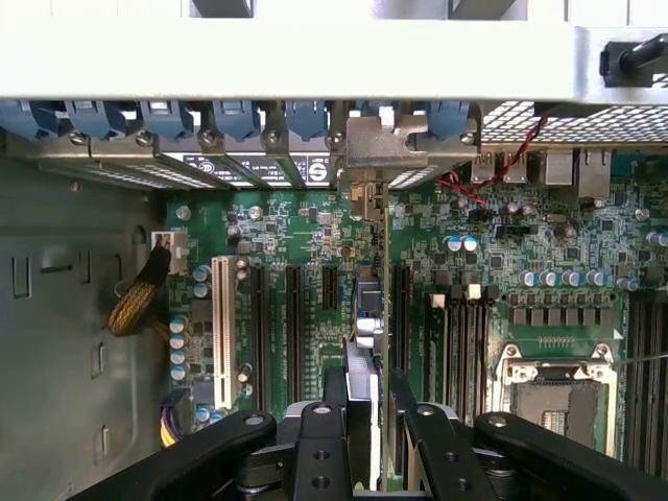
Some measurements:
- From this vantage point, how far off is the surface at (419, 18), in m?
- About 0.249 metres from the camera.
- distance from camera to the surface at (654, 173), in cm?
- That's 23.8 centimetres.
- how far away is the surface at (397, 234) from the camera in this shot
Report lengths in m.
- The depth is 0.240 metres.
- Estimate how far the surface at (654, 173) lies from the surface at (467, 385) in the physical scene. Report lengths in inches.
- Approximately 6.5 inches.
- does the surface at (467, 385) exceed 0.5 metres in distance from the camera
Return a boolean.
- False
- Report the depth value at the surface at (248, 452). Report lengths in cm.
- Its depth is about 9.5 centimetres.
